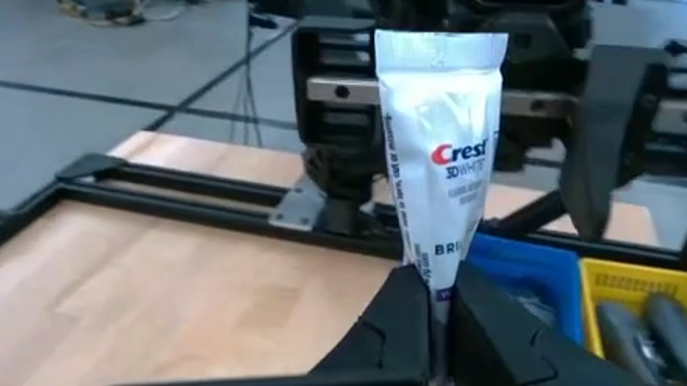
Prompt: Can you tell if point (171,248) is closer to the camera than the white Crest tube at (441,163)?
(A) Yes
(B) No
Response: B

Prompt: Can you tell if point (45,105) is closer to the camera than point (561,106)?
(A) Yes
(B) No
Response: B

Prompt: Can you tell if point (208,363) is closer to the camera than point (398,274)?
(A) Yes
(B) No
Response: B

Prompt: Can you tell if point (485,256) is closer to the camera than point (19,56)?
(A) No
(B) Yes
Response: B

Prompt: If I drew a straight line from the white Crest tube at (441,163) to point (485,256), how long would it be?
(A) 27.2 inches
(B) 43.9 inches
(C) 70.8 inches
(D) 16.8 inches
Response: D

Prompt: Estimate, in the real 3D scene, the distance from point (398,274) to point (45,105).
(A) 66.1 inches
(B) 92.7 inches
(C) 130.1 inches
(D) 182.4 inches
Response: C

